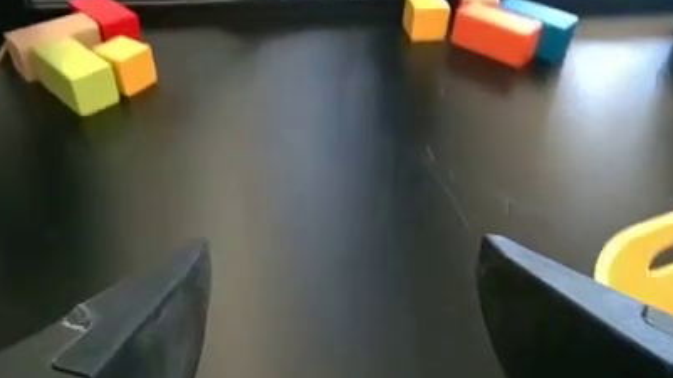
<question>Okay, point column 207, row 21 versus point column 393, row 328: which one's closer to the camera?</question>
<answer>point column 393, row 328</answer>
<question>From where this photo was taken, how far away is point column 98, row 115? Report lengths in cm.</question>
<answer>37.0 centimetres</answer>
<question>Identify whichever of point column 114, row 152 and point column 29, row 259 lies farther from the camera.</question>
<answer>point column 114, row 152</answer>
